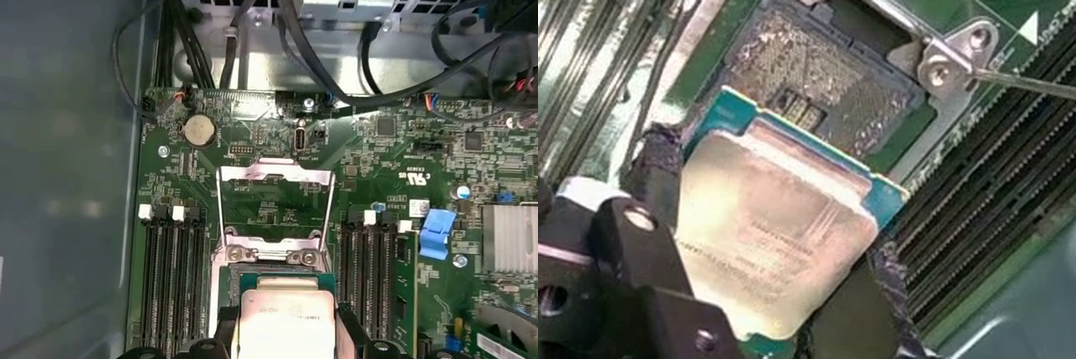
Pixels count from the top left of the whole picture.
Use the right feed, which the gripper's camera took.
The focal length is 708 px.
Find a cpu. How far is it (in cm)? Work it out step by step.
Position in the image: (780, 223)
Endpoints: (685, 163), (844, 278)
Size in the image = sqrt((844 - 685)^2 + (278 - 163)^2) = 196 px
Real size ≈ 4.3 cm
Distance = focal length * real size / size in the image = 708 * 4.3 / 196 = 15.5 cm
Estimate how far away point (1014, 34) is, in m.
0.180
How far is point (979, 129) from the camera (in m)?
0.193
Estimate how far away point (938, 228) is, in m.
0.209
